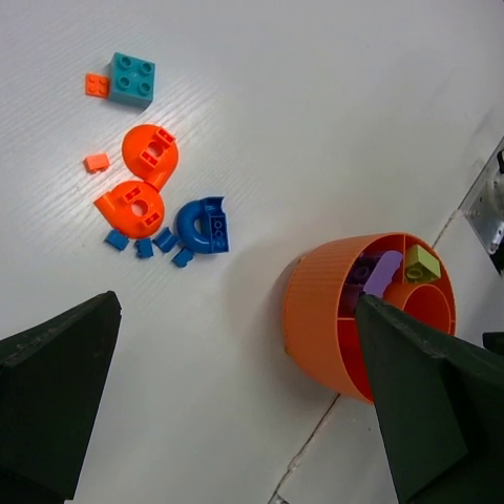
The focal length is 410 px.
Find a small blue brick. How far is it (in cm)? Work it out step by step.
Location: (131, 74)
Edge pixels: (126, 104), (137, 58)
Apparent size = √((137 − 126)² + (104 − 58)²) = 47 px
True size ≈ 3.6 cm
Distance = focal length × true size ÷ apparent size = 410 × 3.6 ÷ 47 = 31.4 cm
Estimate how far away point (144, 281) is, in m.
0.33
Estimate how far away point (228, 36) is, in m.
0.38
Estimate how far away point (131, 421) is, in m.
0.32
